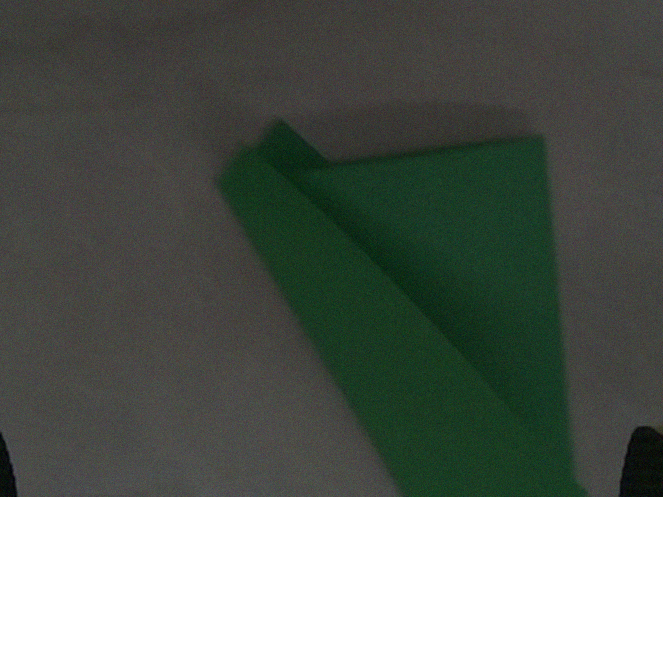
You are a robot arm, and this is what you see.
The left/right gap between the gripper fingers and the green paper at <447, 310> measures 3.5 cm to the right.
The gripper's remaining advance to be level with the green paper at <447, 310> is 8.7 cm.
